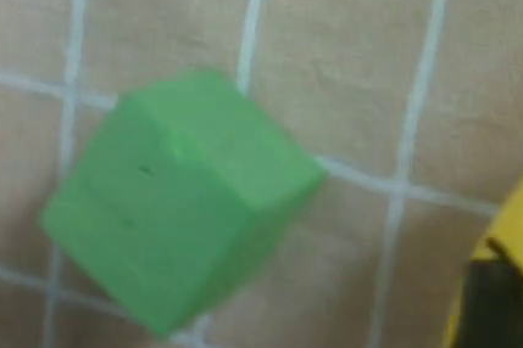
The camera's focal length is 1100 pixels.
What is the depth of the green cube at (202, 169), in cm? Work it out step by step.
Actual span ≈ 4.7 cm
Opposite edges: (95, 283), (261, 108)
Apparent span = √((261 - 95)² + (283 - 108)²) = 241 px
Distance = focal length × actual span / apparent span = 1100 × 4.7 / 241 = 21.5 cm
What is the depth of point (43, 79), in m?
0.25
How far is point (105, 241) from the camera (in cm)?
21.1
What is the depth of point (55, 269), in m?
0.26
